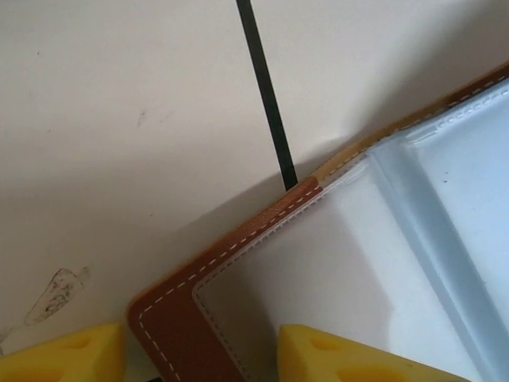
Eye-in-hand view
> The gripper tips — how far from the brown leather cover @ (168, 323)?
0.009 m
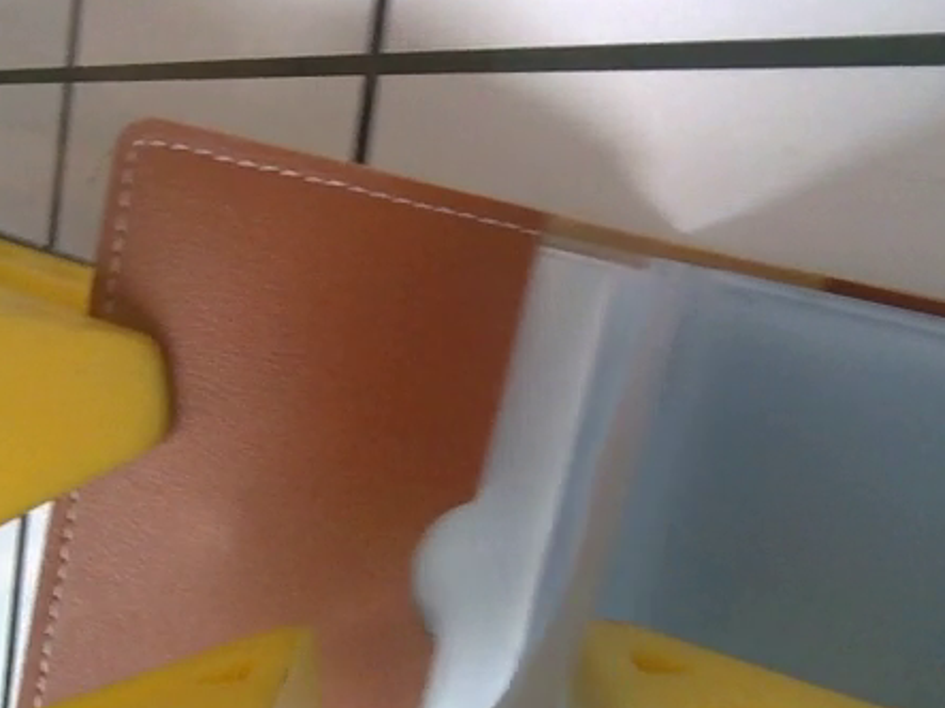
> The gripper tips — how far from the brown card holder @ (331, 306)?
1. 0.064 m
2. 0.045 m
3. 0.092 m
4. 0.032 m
2
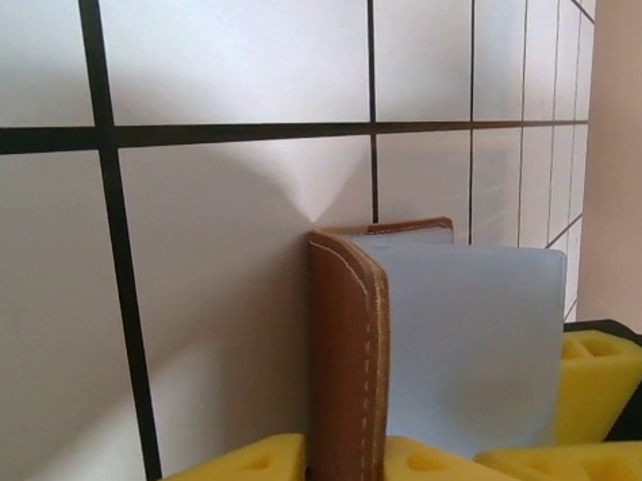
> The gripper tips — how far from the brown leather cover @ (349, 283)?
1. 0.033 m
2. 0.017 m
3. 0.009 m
1
